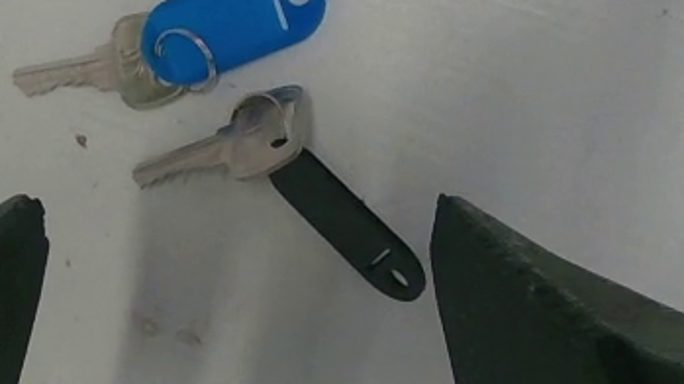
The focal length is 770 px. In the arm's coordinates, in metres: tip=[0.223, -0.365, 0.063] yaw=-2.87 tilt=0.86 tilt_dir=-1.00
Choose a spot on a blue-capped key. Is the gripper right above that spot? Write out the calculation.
Blue-capped key: pixel (253, 12)
Spot straight below the gripper: (292, 185)
Error right in the picture ~ -0.009 m
Error up in the picture ~ 0.041 m
Picture right, in the arm's axes = (cos(yaw), sin(yaw)) = (cos(-2.87), sin(-2.87)) = (-0.963, -0.268)
Picture up, in the arm's axes = (-sin(yaw), cos(yaw)) = (0.268, -0.963)
Move = error right * picture right + error up * picture up = -0.009 * (-0.963, -0.268) + 0.041 * (0.268, -0.963) = (0.020, -0.037) m
Target = tip + move = (0.223, -0.365) + (0.020, -0.037) = (0.243, -0.402) m
Length of the move = sqrt(0.020**2 + (-0.037)**2) = 0.042 m
Lined up (within 0.02 m)? 0.042 >= 0.02, so no
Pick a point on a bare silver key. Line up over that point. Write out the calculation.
Bare silver key: pixel (114, 67)
Spot straight below the gripper: (292, 185)
Error right in the picture ~ -0.050 m
Error up in the picture ~ 0.028 m
Picture right, in the arm's axes = (cos(yaw), sin(yaw)) = (cos(-2.87), sin(-2.87)) = (-0.963, -0.268)
Picture up, in the arm's axes = (-sin(yaw), cos(yaw)) = (0.268, -0.963)
Move = error right * picture right + error up * picture up = -0.050 * (-0.963, -0.268) + 0.028 * (0.268, -0.963) = (0.056, -0.014) m
Target = tip + move = (0.223, -0.365) + (0.056, -0.014) = (0.279, -0.379) m
Length of the move = sqrt(0.056**2 + (-0.014)**2) = 0.058 m
Lined up before moving (within 0.02 m)? 0.058 >= 0.02, so no
